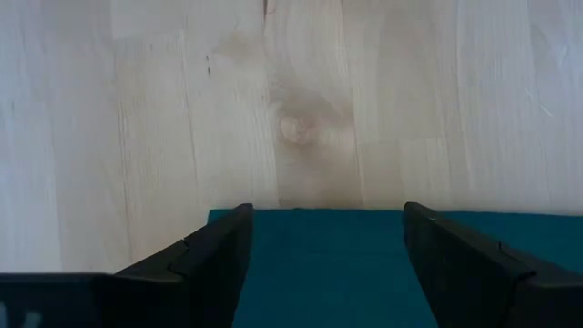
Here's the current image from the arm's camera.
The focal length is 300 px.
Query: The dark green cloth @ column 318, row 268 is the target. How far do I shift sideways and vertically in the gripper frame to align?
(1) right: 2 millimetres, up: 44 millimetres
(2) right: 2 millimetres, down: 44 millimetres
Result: 2
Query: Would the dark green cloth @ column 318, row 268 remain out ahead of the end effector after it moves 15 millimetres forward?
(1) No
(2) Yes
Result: 2
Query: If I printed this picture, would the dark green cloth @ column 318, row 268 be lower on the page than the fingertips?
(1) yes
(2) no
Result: 1
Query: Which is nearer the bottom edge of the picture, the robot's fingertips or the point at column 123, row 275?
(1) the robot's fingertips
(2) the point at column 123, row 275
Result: 2
